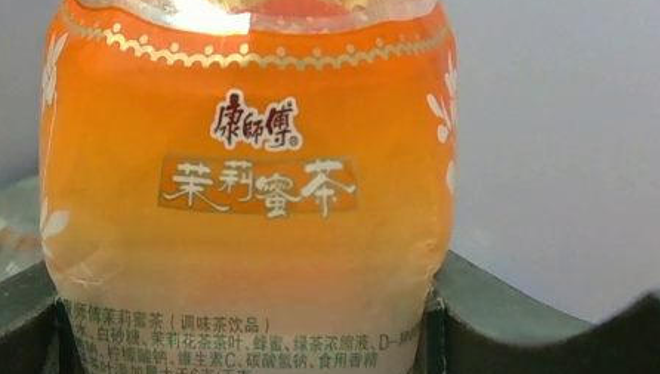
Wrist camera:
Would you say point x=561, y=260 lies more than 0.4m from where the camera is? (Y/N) Y
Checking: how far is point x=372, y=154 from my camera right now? The camera is 0.084m from point x=372, y=154.
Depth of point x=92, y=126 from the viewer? It's roughly 0.083m from the lens.
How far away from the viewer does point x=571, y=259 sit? Close to 0.756m.
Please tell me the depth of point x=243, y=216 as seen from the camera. The depth is 0.081m.
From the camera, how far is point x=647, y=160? That's 0.663m.
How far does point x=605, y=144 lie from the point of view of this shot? Looks like 0.687m.
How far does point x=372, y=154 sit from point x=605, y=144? roughly 0.668m
